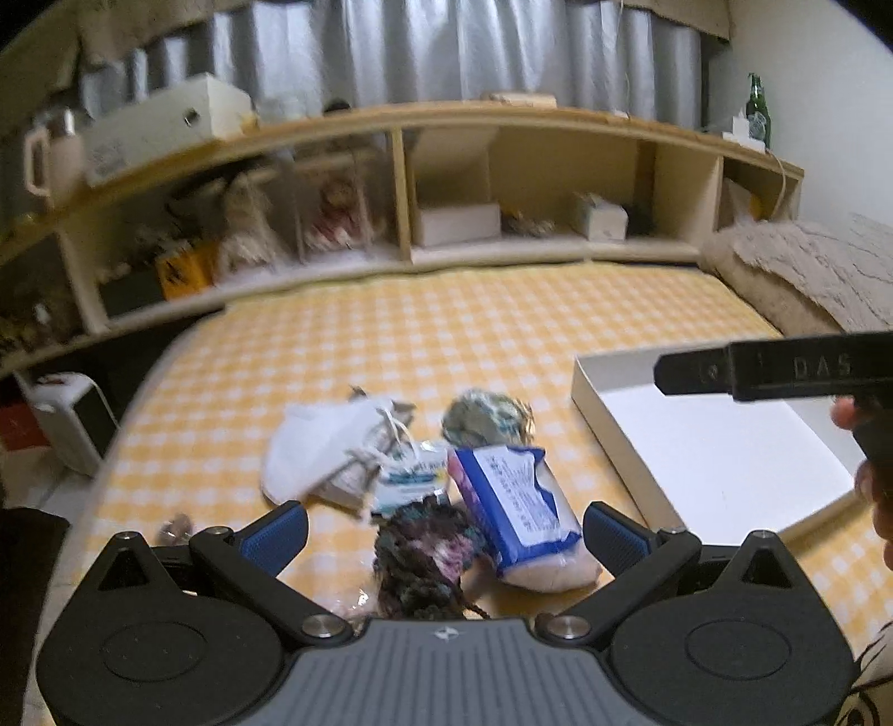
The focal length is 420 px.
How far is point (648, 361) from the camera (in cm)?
46.4
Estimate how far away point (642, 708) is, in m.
0.040
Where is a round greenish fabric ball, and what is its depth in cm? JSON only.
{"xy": [486, 416], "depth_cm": 37.4}
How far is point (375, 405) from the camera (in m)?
0.419
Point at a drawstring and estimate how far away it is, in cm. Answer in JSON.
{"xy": [313, 447], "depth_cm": 37.9}
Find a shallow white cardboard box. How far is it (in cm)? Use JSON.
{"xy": [720, 447], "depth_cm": 38.4}
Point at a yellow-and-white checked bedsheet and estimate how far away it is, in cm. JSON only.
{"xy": [447, 335], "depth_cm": 56.6}
